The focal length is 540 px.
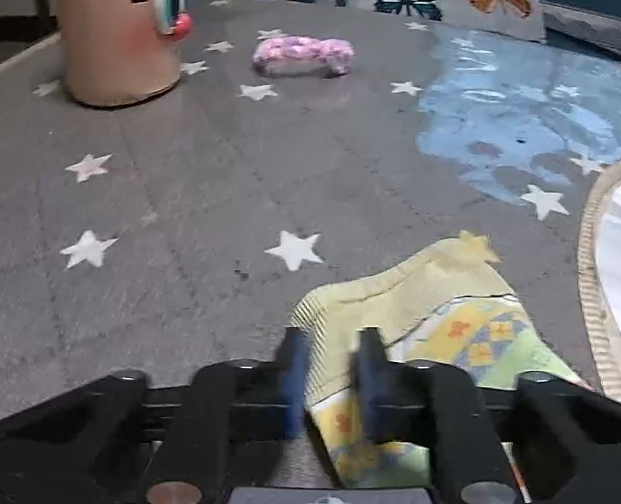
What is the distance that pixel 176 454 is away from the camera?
0.237 ft

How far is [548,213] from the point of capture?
0.244 metres

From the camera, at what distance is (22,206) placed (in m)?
0.233

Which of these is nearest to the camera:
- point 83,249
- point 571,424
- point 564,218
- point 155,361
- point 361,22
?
point 571,424

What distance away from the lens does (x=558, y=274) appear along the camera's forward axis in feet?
0.693

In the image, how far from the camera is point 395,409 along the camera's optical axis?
99 millimetres

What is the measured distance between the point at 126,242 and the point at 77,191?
0.169 ft

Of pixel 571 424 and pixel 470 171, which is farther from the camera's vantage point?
pixel 470 171

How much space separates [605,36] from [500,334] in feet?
5.658

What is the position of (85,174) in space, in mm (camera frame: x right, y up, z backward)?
(-115, 38, -255)

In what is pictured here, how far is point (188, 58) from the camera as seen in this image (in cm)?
37.6

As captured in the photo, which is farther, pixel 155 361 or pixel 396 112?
pixel 396 112

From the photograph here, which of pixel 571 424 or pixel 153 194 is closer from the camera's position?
pixel 571 424

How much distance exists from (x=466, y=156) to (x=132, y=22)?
20.5cm

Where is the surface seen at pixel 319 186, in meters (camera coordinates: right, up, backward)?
(0.004, 0.031, -0.253)

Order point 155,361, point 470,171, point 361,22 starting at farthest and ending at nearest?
point 361,22, point 470,171, point 155,361

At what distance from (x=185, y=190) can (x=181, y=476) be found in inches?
7.60

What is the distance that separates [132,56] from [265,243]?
16.1cm

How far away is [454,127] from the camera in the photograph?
1.004ft

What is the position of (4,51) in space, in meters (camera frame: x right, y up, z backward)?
(-1.550, 0.968, -2.248)

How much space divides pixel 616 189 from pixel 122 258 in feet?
0.839

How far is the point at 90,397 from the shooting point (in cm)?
8.8

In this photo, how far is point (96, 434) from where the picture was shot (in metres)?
0.076
